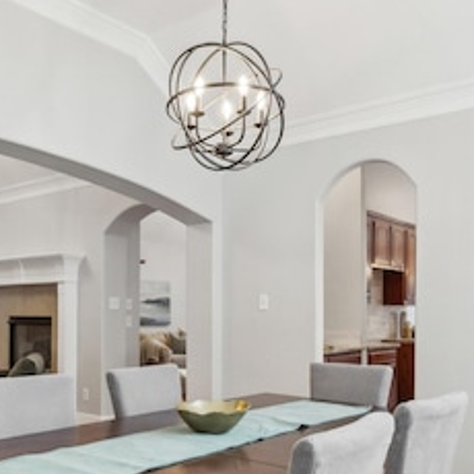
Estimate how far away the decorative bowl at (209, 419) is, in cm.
228.9
